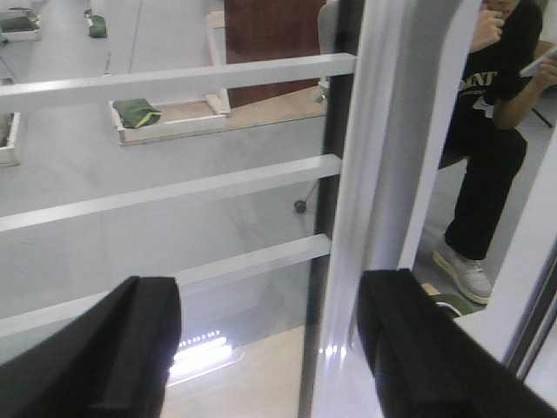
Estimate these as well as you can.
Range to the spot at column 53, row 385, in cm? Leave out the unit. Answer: 7.1
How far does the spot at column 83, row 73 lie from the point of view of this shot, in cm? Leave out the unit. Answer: 18.3
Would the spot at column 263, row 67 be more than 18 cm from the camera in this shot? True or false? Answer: True
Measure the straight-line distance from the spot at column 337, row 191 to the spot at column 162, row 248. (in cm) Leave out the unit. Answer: 12.3
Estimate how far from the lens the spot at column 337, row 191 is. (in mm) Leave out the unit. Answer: 295
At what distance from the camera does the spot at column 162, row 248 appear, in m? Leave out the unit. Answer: 0.245
